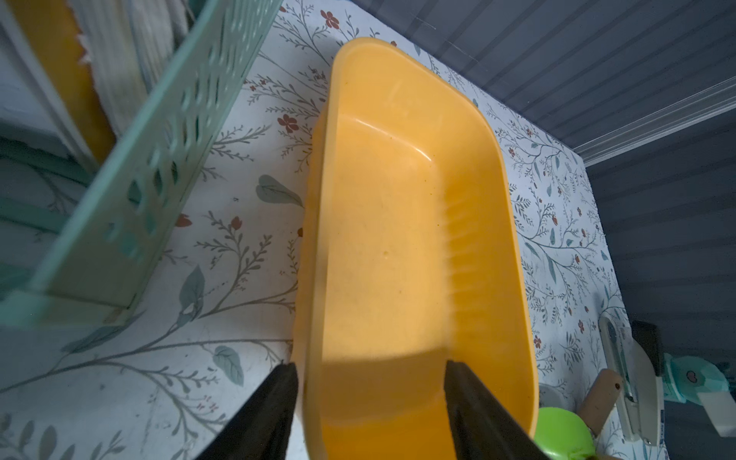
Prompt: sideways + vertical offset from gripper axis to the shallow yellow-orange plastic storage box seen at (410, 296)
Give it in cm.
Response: right by 3.5 cm; down by 5.2 cm

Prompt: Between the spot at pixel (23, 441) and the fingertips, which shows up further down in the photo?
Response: the spot at pixel (23, 441)

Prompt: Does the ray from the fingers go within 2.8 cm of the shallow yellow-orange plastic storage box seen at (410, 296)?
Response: no

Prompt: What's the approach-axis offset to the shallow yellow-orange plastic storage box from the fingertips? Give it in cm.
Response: about 10.2 cm

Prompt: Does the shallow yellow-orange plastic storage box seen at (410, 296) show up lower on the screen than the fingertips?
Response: no

